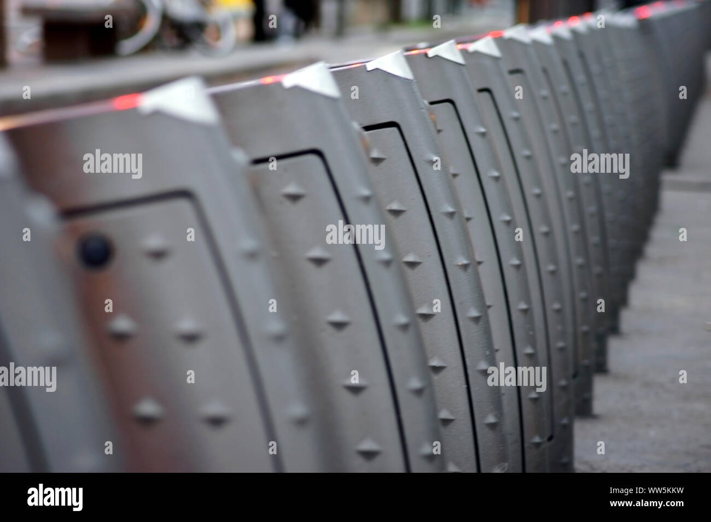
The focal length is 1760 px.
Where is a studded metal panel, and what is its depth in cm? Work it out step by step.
Pixel: (560, 222)
Edges: (528, 45), (571, 464)
Span in the image = sqrt((571 - 528)**2 + (464 - 45)**2) = 421 px
Physical span ~ 65.9 cm
Distance from the camera = focal length * physical span / span in the image = 1760 * 65.9 / 421 = 275.5 cm
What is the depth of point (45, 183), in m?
1.51
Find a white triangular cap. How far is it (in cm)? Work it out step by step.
Pixel: (180, 101)
Edges: (141, 96), (214, 106)
Span in the image = sqrt((214 - 141)**2 + (106 - 96)**2) = 74 px
Physical span ~ 6.6 cm
Distance from the camera = focal length * physical span / span in the image = 1760 * 6.6 / 74 = 157.0 cm
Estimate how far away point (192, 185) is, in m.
1.56
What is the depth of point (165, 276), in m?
1.56
